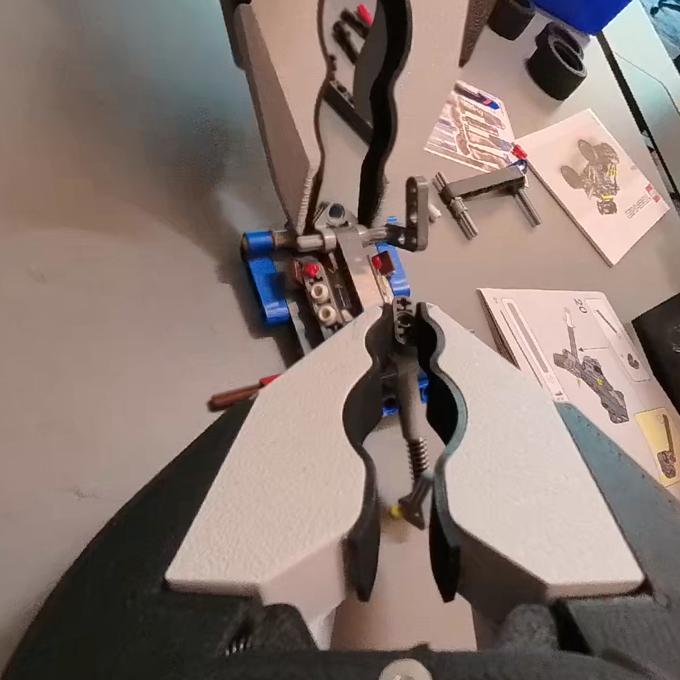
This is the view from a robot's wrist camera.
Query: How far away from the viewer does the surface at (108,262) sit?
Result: about 6.6 in
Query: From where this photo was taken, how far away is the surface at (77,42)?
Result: about 8.0 in
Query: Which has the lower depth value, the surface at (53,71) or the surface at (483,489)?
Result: the surface at (483,489)
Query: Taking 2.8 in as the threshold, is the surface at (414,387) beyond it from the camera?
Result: yes
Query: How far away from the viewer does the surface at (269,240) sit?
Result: about 6.7 in
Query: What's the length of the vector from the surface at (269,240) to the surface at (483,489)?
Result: about 4.8 in
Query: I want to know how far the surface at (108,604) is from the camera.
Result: about 2.5 in
